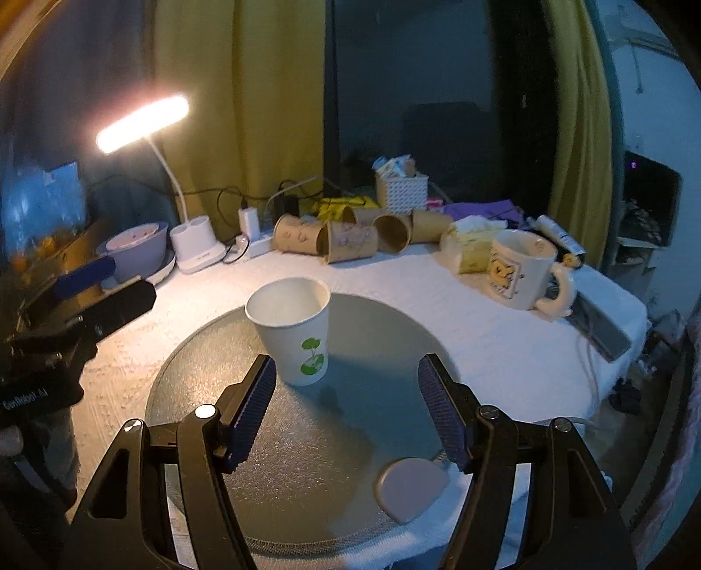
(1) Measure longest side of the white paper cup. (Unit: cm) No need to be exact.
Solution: 10
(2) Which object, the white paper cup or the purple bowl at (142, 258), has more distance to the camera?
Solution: purple bowl
